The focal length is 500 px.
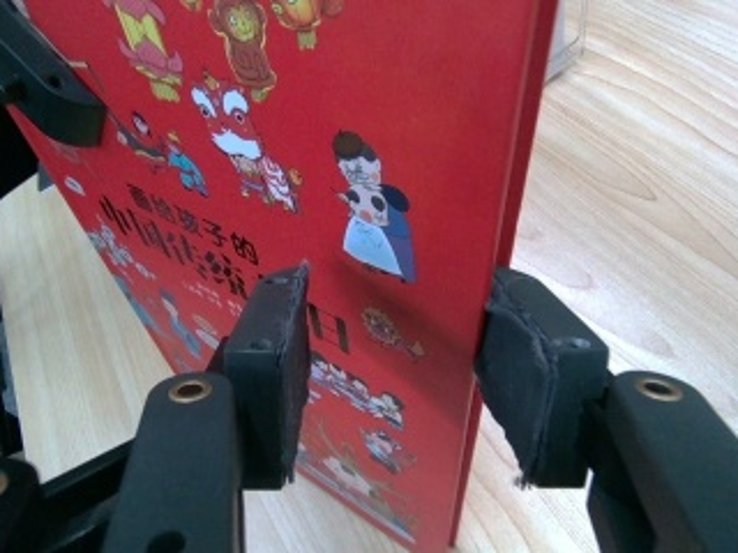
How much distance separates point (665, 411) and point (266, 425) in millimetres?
53

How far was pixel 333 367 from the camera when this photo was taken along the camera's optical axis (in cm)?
16.1

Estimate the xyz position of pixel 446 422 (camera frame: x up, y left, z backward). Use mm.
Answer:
(-38, -20, -129)

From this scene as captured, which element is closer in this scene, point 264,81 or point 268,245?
point 264,81

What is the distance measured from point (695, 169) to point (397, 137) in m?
0.28

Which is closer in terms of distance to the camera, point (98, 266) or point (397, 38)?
point (397, 38)

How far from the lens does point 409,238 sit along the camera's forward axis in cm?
8.7

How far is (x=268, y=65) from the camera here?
80 millimetres

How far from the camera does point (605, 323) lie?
263 mm

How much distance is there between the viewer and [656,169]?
29.6cm

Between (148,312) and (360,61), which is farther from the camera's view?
(148,312)

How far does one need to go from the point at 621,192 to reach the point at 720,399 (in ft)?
0.40

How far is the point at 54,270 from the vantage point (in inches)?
16.34

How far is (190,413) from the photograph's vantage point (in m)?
0.06

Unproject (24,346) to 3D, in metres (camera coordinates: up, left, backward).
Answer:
(-0.056, 0.271, -0.383)

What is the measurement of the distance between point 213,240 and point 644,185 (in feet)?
0.83

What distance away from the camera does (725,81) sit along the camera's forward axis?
310 millimetres

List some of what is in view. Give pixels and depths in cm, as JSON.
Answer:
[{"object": "book", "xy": [326, 139], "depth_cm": 8.3}]
